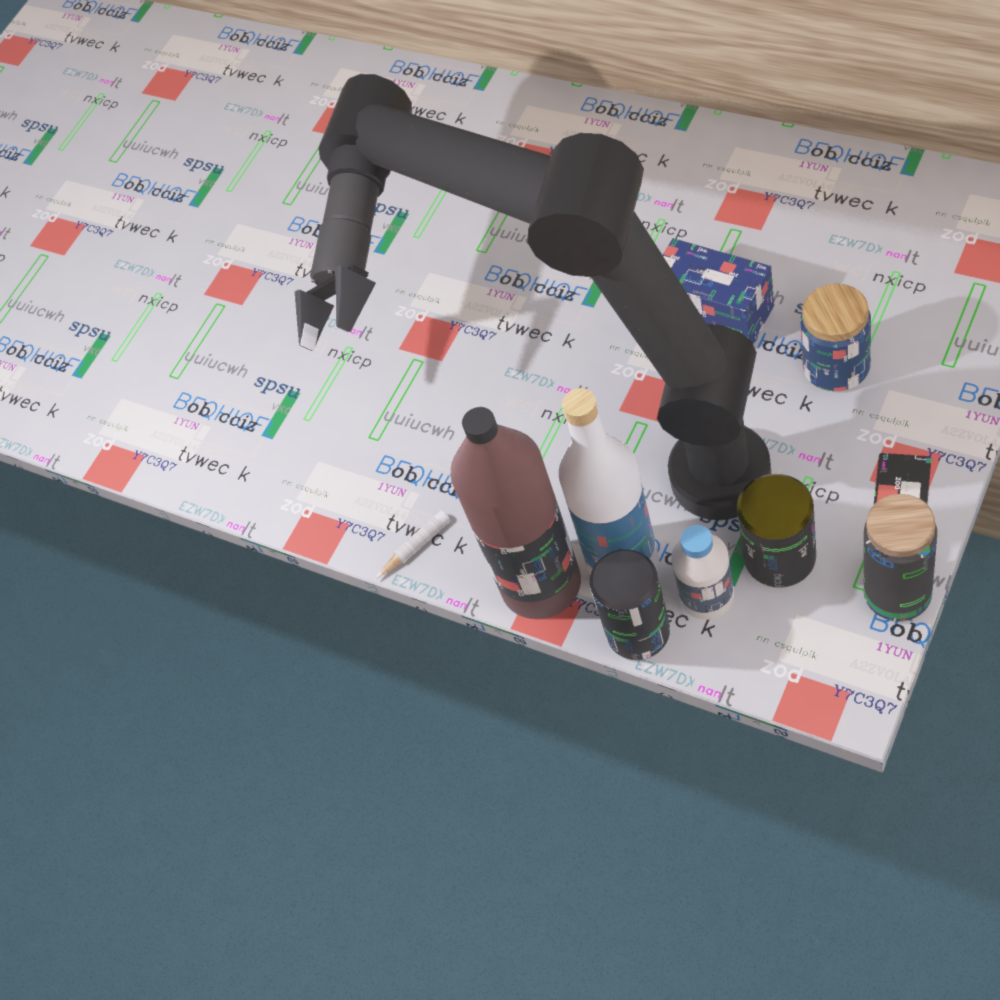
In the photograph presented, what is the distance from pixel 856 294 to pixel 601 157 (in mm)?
437

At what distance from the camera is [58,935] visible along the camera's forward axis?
244.5 centimetres

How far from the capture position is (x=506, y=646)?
254.9cm

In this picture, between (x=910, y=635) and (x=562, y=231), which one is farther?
(x=910, y=635)

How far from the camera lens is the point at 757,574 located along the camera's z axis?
5.036 feet

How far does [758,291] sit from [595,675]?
0.988 metres

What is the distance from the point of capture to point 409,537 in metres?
1.667

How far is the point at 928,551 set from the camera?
1.391 metres

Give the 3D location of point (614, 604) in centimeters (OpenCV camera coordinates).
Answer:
(10.9, 9.9, 143.6)

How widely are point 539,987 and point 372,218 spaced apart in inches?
47.91

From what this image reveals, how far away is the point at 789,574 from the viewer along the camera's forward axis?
4.978 feet

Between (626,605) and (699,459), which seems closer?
(626,605)

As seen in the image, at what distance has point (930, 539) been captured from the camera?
4.533 ft

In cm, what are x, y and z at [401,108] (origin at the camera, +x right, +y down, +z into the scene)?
(-10.8, -43.1, 166.0)

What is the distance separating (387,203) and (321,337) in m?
0.217

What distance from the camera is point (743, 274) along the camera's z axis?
1.666m

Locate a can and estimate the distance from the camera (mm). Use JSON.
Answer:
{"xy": [777, 530], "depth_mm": 1454}

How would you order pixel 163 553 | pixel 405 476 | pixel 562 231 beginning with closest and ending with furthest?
pixel 562 231 < pixel 405 476 < pixel 163 553
